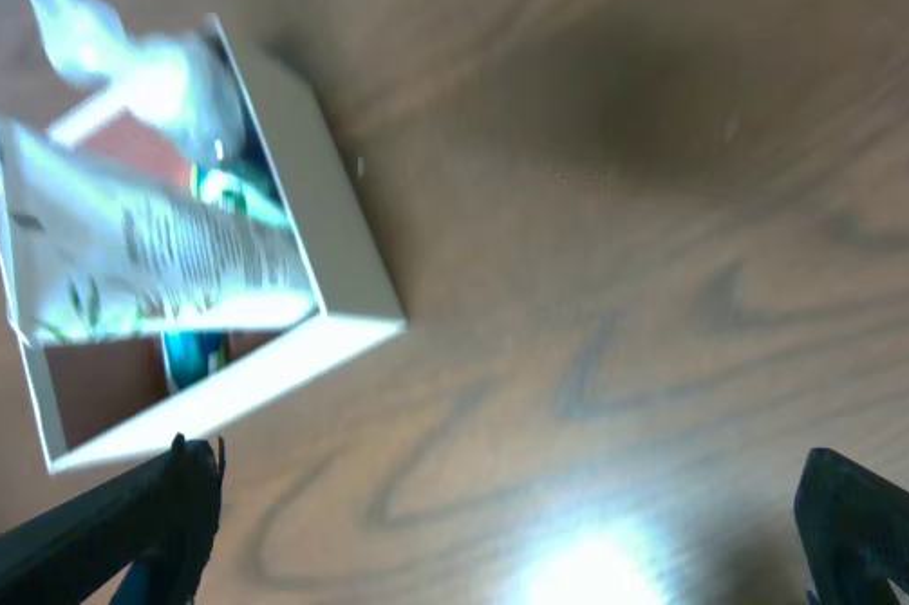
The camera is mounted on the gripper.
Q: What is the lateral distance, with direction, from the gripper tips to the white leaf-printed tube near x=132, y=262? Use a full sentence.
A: The TCP must translate sideways to align with the white leaf-printed tube near x=132, y=262, by 5.5 in left.
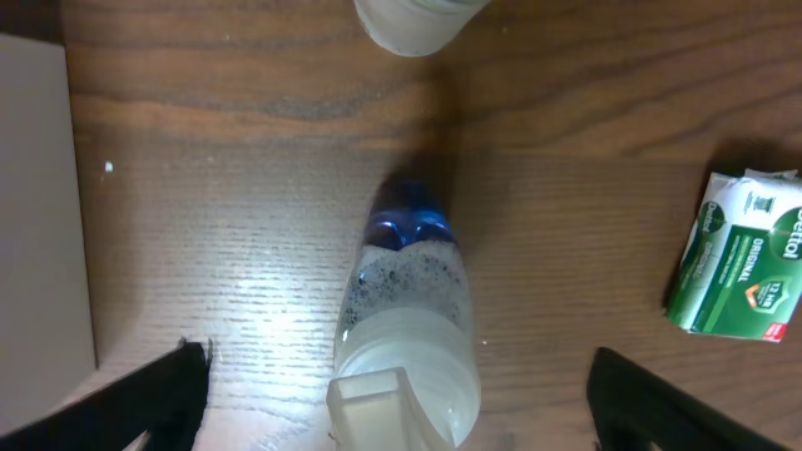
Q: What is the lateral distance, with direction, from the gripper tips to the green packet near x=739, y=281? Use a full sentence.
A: The TCP must translate sideways to align with the green packet near x=739, y=281, by 6.9 in right.
